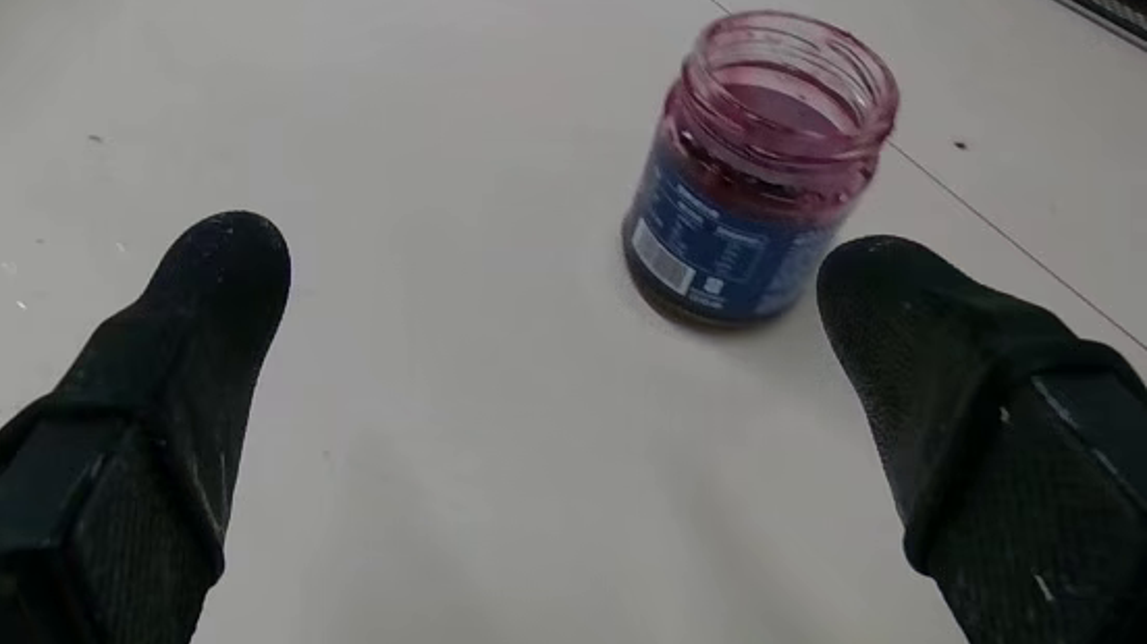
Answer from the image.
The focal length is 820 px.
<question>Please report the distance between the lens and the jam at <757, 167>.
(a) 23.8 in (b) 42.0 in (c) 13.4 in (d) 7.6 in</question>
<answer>(d)</answer>
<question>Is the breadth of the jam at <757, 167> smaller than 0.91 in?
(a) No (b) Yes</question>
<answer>(a)</answer>
